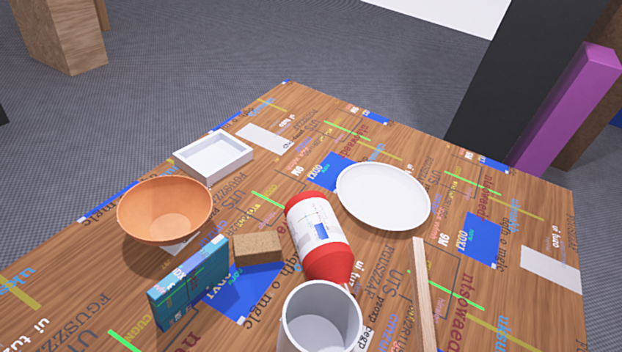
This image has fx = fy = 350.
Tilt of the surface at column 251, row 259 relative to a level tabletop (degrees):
90°
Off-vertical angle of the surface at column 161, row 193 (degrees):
35°
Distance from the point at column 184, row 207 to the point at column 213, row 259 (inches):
5.5 in
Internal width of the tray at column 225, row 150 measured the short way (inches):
2.7 in
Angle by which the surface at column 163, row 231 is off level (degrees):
0°
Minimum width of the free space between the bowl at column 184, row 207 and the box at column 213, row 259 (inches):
1.5 in
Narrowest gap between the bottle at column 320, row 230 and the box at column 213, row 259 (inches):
3.4 in
